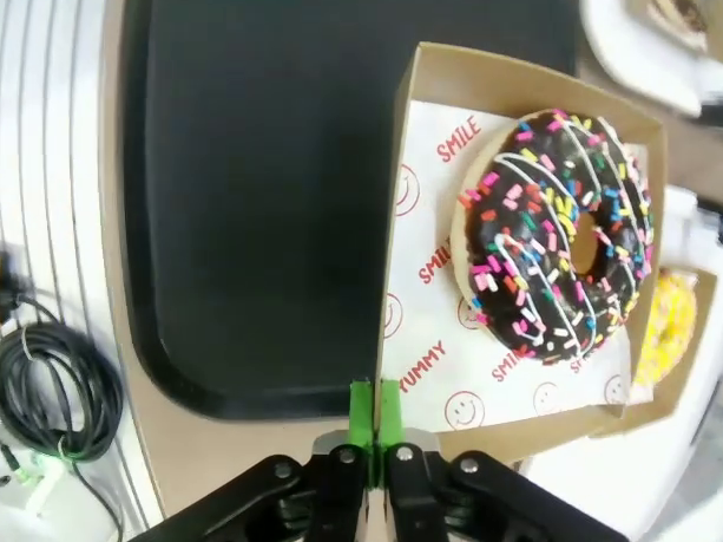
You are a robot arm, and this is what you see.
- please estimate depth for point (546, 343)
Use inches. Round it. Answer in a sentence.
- The distance between the lens and point (546, 343) is 6 inches.
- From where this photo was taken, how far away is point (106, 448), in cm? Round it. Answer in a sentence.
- Point (106, 448) appears at a camera distance of 33 centimeters.
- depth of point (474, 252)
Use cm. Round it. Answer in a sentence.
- The range from the camera to point (474, 252) is 13 centimeters.
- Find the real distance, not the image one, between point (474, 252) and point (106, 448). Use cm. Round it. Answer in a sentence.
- The vector from point (474, 252) to point (106, 448) has a length of 38 centimeters.
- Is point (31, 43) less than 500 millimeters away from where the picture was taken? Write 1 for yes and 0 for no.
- 1
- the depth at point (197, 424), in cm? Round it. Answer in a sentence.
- In camera coordinates, point (197, 424) has a depth of 23 centimeters.
